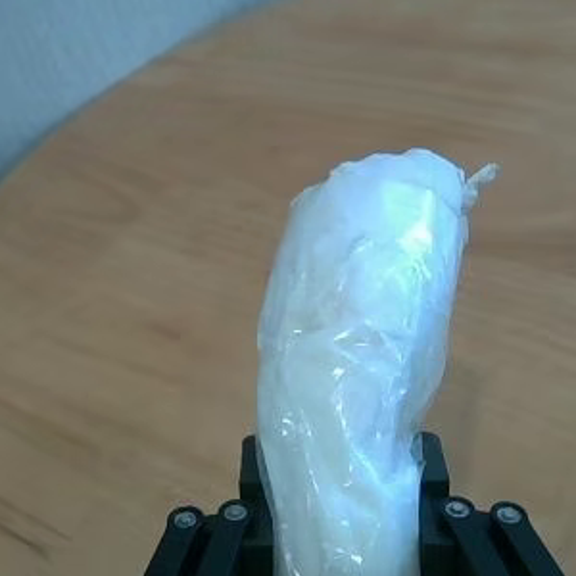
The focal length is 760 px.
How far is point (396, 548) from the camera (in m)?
0.138
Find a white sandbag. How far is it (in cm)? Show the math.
Location: (352, 335)
Endpoints: (262, 356), (434, 388)
Apparent size = √((434 − 262)² + (388 − 356)²) = 175 px
Real size ≈ 3.8 cm
Distance = focal length × real size ÷ apparent size = 760 × 3.8 ÷ 175 = 16.5 cm
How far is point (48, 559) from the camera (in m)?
0.269
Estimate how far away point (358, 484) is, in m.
0.143
